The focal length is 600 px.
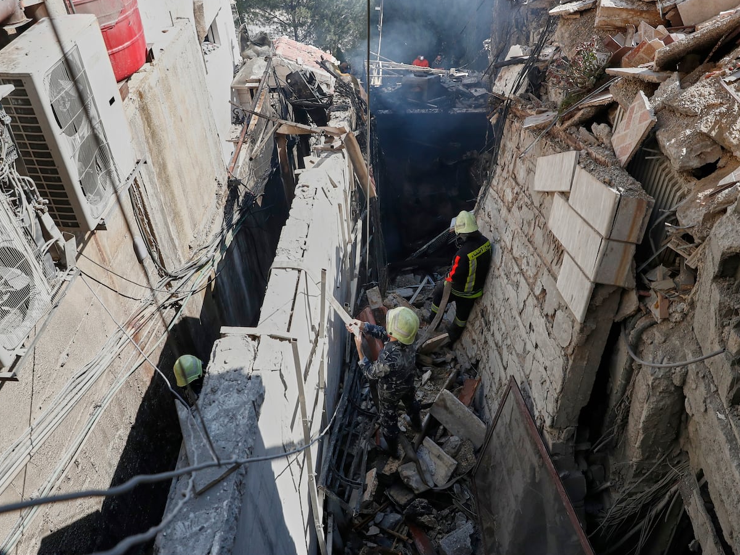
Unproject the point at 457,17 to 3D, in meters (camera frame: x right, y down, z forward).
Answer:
(3.71, -10.96, 25.42)

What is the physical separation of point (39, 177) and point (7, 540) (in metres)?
2.39

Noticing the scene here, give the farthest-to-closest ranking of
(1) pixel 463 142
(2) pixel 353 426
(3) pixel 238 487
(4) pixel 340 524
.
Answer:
(1) pixel 463 142 → (2) pixel 353 426 → (4) pixel 340 524 → (3) pixel 238 487

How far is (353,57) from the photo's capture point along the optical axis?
24311 mm

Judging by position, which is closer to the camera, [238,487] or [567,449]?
[238,487]

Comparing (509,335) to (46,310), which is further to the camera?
(509,335)

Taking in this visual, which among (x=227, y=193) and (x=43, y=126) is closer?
(x=43, y=126)

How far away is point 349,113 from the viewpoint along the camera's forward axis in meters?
11.2

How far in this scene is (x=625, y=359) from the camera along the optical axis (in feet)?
14.8

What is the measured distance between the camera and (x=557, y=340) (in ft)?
16.5

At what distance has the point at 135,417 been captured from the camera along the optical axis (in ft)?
19.8

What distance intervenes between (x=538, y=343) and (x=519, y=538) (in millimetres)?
1699

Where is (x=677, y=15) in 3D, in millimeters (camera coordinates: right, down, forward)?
(2852, -2431, 5490)

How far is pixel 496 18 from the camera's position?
13.6m

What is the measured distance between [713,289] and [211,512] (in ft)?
10.3

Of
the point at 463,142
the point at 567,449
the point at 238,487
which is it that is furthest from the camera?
the point at 463,142

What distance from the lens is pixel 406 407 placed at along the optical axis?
22.2 feet

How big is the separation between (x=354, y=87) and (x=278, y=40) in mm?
5647

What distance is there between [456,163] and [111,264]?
889cm

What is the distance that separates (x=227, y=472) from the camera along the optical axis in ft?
11.2

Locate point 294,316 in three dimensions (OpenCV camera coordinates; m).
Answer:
(-0.61, 0.32, 4.93)

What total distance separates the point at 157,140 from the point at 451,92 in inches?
323

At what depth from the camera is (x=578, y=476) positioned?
15.8ft
